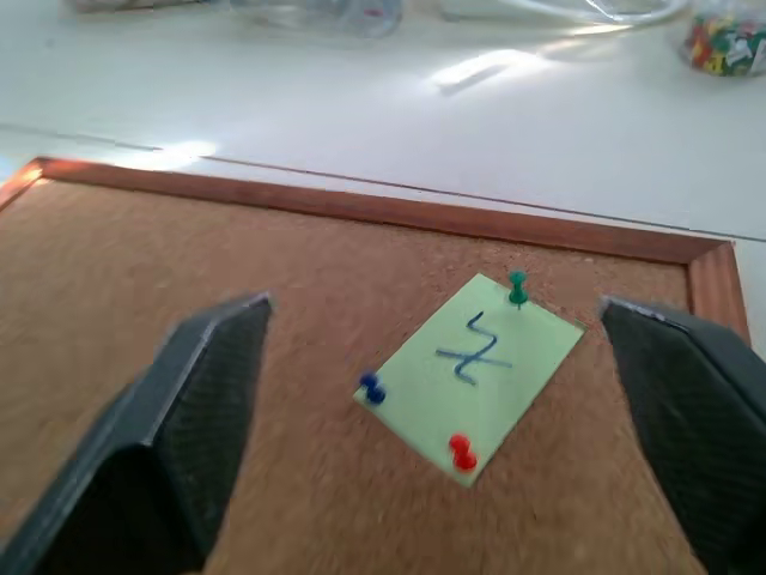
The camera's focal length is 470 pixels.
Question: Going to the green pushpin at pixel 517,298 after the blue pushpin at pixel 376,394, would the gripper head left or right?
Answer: Right.

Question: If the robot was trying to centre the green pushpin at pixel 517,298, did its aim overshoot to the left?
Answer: Yes.

